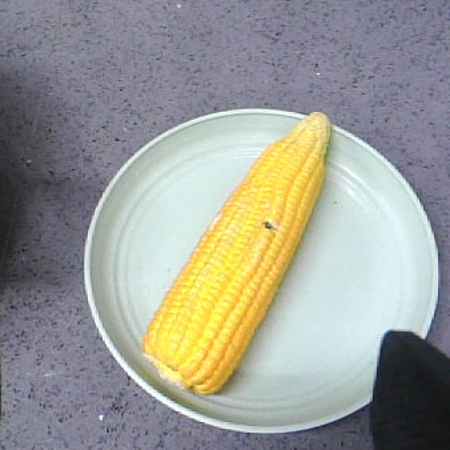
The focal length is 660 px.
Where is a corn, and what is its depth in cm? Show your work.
Location: (200, 332)
Opposite edges: (209, 226), (286, 269)
Size in the image = √((286 - 209)² + (269 - 226)²) = 88 px
Actual size ≈ 4.6 cm
Depth = focal length × actual size / size in the image = 660 × 4.6 / 88 = 34.5 cm
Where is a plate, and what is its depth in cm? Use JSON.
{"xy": [362, 273], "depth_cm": 37.8}
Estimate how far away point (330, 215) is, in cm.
39.5
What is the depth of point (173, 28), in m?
0.491
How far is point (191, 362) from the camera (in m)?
0.323
